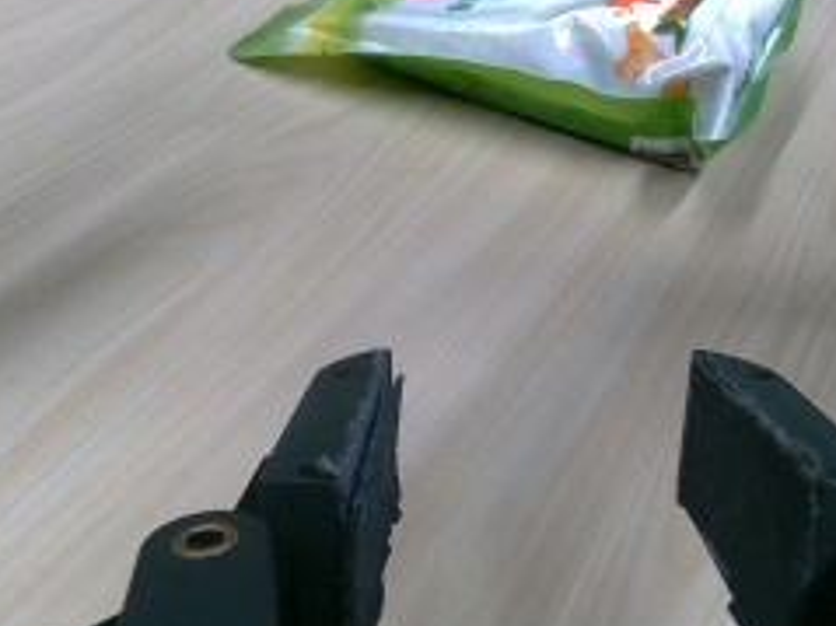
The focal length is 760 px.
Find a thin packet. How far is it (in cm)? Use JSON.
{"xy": [617, 47], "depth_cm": 26.7}
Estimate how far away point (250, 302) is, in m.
0.224
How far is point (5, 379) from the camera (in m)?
0.200
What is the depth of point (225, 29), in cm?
32.6
